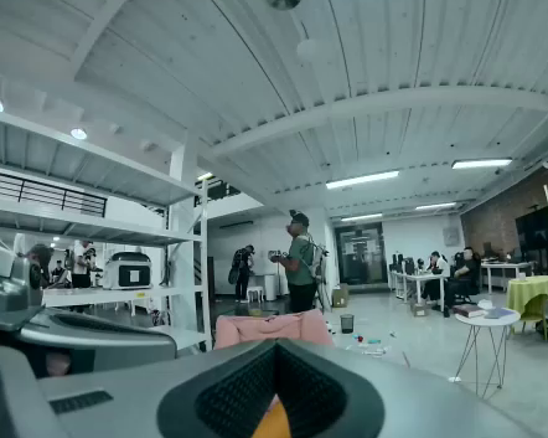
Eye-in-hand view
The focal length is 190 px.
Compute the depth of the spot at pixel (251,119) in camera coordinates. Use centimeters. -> 217.7 centimeters
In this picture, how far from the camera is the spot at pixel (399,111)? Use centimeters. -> 189.9 centimeters
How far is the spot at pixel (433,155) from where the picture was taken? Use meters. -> 2.672 meters
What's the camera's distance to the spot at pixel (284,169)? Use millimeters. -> 3335 millimeters
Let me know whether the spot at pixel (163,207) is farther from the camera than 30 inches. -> yes
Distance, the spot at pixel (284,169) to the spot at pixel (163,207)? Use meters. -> 2.163 meters
